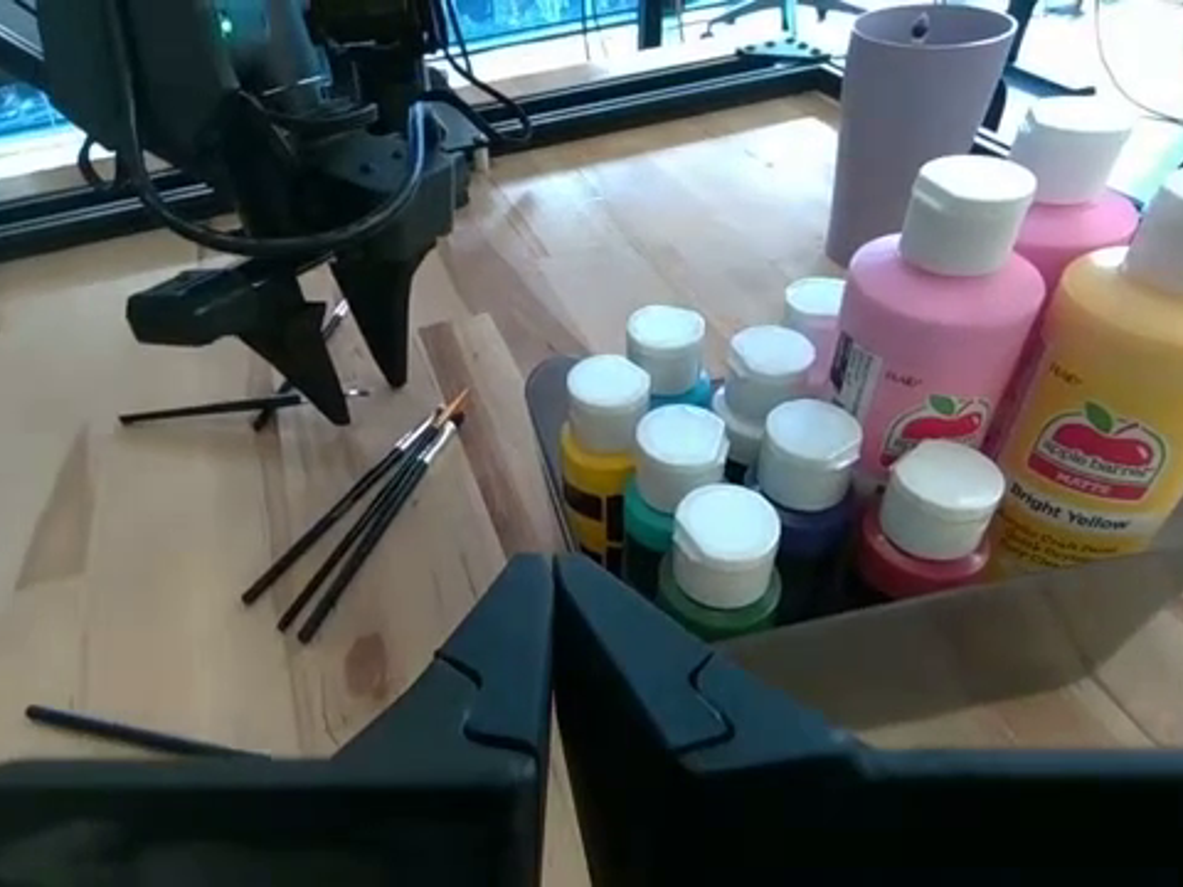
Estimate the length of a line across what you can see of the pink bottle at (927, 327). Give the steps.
Real span ≈ 9.7 cm
Edge pixels: (859, 484), (1000, 161)
Apparent span = √((1000 - 859)² + (484 - 161)²) = 352 px
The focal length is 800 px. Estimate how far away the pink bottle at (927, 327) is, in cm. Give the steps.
Depth = focal length × real span / apparent span = 800 × 9.7 / 352 = 22.0 cm
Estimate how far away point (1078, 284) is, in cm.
21.3
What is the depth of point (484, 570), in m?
0.34
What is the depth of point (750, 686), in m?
0.07
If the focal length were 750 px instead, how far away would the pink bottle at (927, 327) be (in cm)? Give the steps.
Depth = focal length × real span / apparent span = 750 × 9.7 / 352 = 20.7 cm
